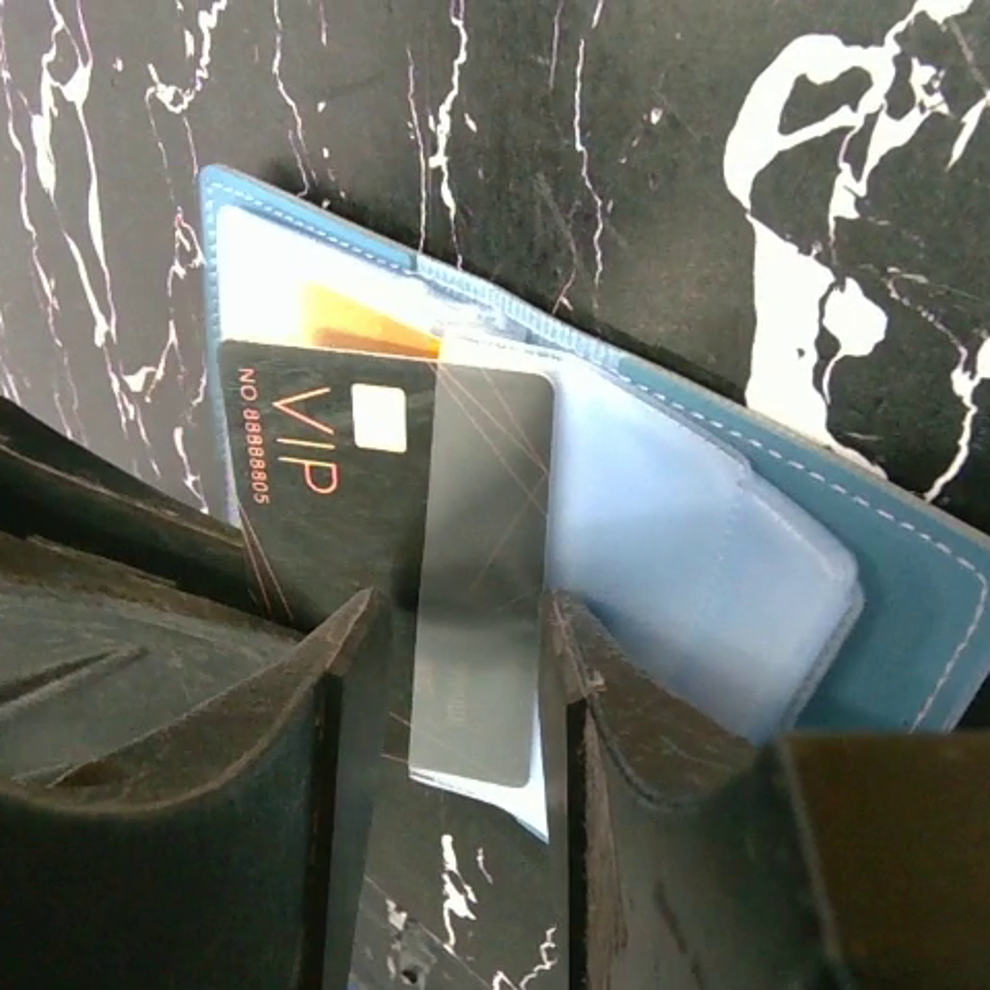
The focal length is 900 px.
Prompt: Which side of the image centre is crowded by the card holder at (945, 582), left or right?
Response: right

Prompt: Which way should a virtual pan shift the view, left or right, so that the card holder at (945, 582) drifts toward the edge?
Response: left

